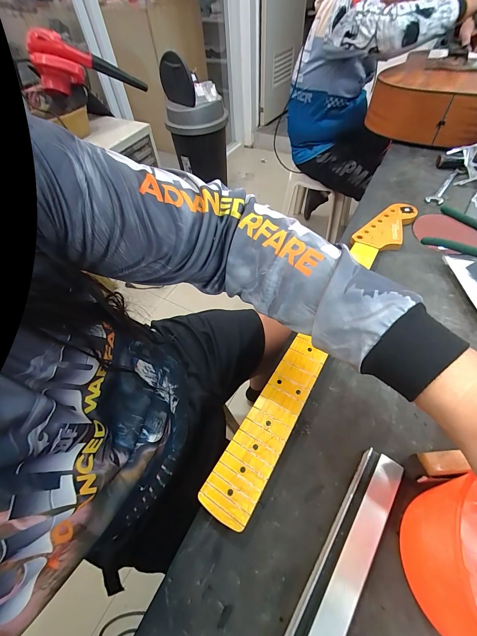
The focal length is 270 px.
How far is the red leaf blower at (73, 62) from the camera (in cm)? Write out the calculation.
Opposite edges: (33, 28), (145, 92)
Real size parallel to the image plane ~ 47.9 cm
Size in the image = sqrt((145 - 33)**2 + (92 - 28)**2) = 129 px
Depth = focal length * real size / size in the image = 270 * 47.9 / 129 = 100.3 cm
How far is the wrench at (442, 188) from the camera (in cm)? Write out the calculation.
Opposite edges: (427, 204), (462, 171)
Real size parallel to the image plane ~ 11.1 cm
Size in the image = sqrt((462 - 427)**2 + (204 - 171)**2) = 48 px
Depth = focal length * real size / size in the image = 270 * 11.1 / 48 = 62.4 cm
